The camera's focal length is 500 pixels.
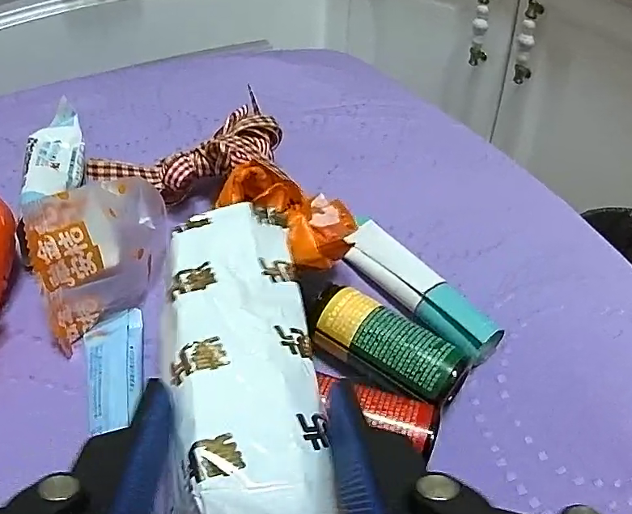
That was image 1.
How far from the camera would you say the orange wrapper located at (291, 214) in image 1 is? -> 0.192m
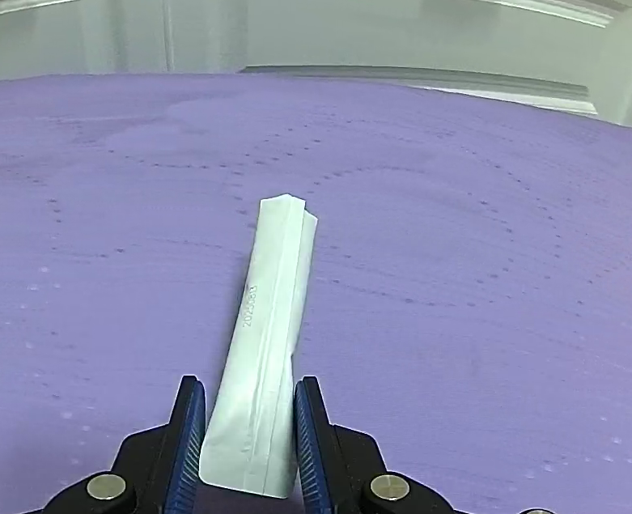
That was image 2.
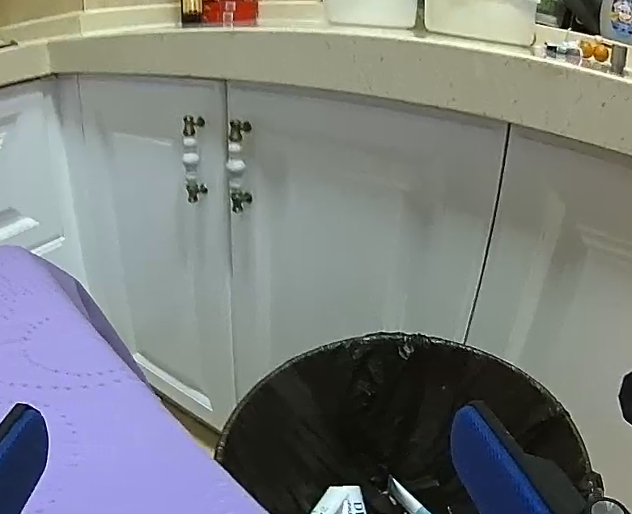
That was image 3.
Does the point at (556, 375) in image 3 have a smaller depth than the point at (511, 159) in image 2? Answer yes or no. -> no
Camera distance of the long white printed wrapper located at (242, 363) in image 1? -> 0.126m
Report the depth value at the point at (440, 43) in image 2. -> 0.640m
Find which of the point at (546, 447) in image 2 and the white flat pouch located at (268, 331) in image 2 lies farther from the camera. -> the point at (546, 447) in image 2
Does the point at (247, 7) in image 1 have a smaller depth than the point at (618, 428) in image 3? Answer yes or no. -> no
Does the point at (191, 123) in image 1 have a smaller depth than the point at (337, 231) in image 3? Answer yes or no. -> yes
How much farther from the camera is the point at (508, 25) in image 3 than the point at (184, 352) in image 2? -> 0.425m
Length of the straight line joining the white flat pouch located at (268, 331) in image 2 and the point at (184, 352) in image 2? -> 0.055m
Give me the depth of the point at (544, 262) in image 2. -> 0.223m
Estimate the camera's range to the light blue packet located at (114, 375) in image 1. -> 0.149m
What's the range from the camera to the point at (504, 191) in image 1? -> 0.275m
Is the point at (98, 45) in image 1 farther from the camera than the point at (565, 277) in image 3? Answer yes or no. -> yes
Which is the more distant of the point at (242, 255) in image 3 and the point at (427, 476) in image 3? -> the point at (242, 255) in image 3
